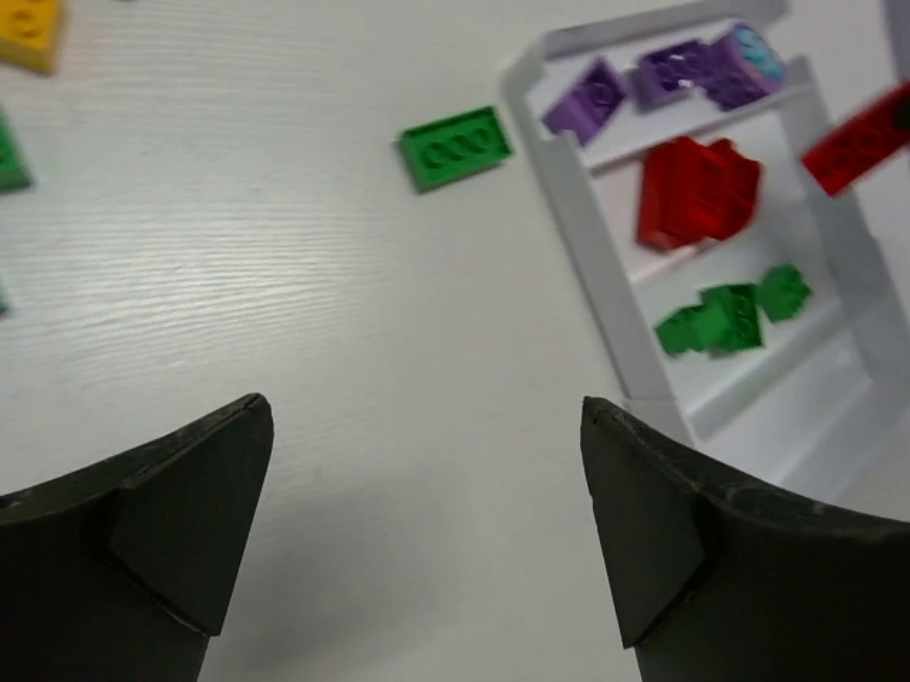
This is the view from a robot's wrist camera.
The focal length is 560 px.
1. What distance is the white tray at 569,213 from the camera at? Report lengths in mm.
341
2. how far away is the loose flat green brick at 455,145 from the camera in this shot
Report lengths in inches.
12.5
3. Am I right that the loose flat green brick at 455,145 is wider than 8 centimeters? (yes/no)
no
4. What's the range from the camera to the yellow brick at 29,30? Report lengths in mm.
220
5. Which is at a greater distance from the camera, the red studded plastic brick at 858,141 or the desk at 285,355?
red studded plastic brick
